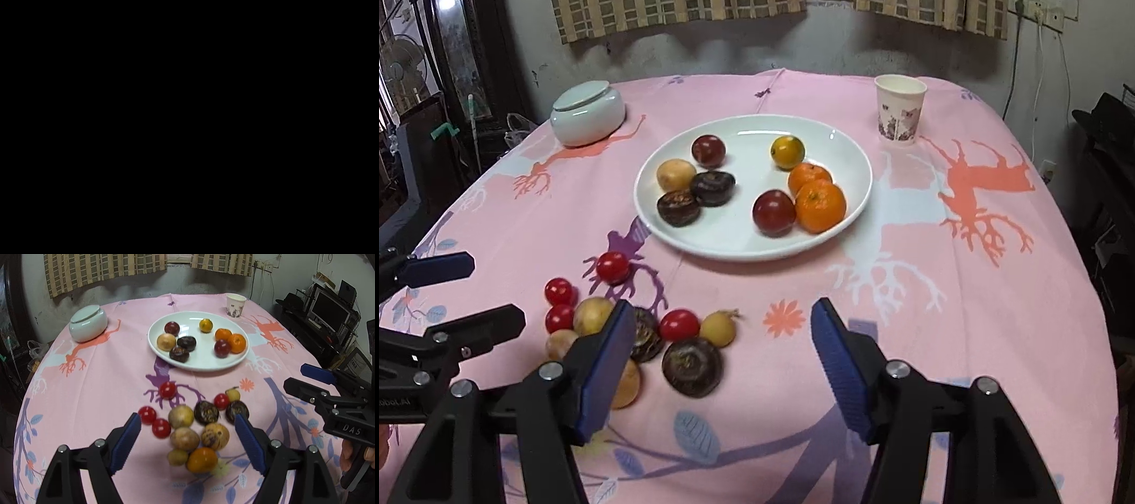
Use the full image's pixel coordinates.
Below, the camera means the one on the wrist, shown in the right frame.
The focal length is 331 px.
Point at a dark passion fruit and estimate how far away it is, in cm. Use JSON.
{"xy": [691, 366], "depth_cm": 20.7}
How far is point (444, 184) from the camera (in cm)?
137.6
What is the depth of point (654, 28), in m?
1.03
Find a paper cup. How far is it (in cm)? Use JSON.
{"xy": [899, 111], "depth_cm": 35.8}
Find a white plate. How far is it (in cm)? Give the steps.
Position in the image: (852, 160)
Edge pixels: (633, 198), (872, 178)
Size in pixels = sqrt((872 - 633)^2 + (198 - 178)^2) = 240 px
Physical size ≈ 24.8 cm
Depth = focal length * physical size / size in pixels = 331 * 24.8 / 240 = 34.2 cm
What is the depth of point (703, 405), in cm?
20.5
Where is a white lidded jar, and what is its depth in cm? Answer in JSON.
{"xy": [588, 112], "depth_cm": 49.1}
